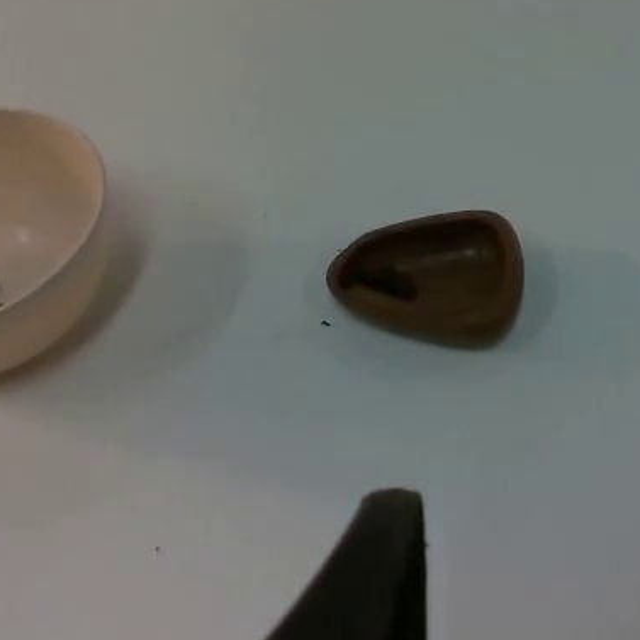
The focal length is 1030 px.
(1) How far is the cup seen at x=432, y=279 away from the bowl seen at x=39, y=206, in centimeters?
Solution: approx. 21.1 cm
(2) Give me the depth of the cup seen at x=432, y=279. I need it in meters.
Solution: approx. 0.501 m
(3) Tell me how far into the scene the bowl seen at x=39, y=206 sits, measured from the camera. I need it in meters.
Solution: approx. 0.539 m
